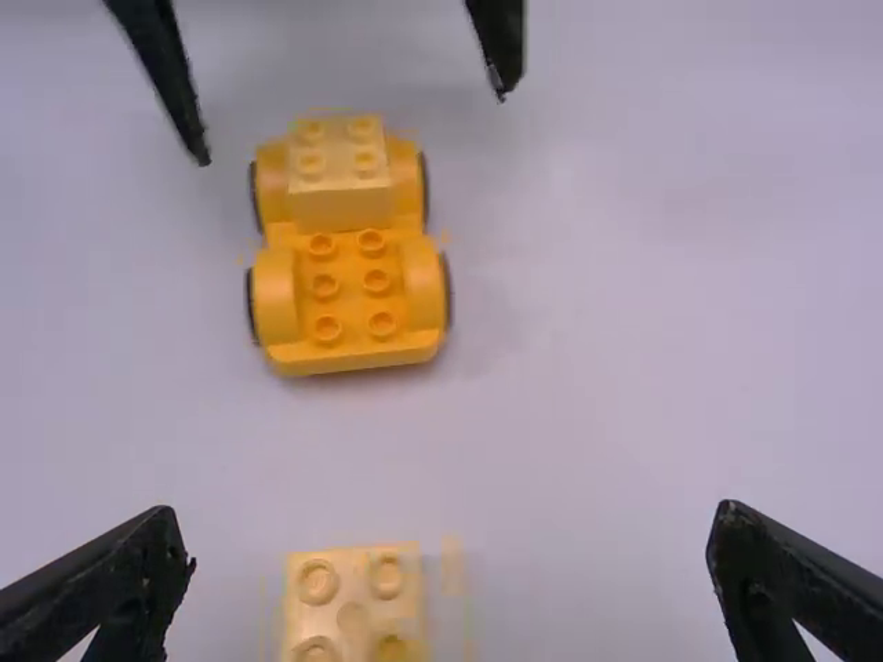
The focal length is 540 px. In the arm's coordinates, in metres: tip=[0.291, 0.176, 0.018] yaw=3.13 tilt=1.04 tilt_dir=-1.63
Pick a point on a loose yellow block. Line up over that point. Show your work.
Loose yellow block: at (352, 613)
Where the gripper would land: (428, 589)
Offset right in the image ≈ -0.018 m
Offset up in the image ≈ -0.008 m
Image right, in the arm's axes = (cos(yaw), sin(yaw)) = (cos(3.13), sin(3.13)) = (-1.000, 0.012)
Image up, in the arm's axes = (-sin(yaw), cos(yaw)) = (-0.012, -1.000)
Move = offset right × image right + offset up × image up = -0.018 × (-1.000, 0.012) + (-0.008) × (-0.012, -1.000) = (0.018, 0.008) m
Goal = tip + move = (0.291, 0.176) + (0.018, 0.008) = (0.309, 0.184) m
Distance to move = √(0.018² + 0.008²) = 0.01970 m
Lined up before moving (within 0.02 m)? 0.01970 < 0.02, so yes
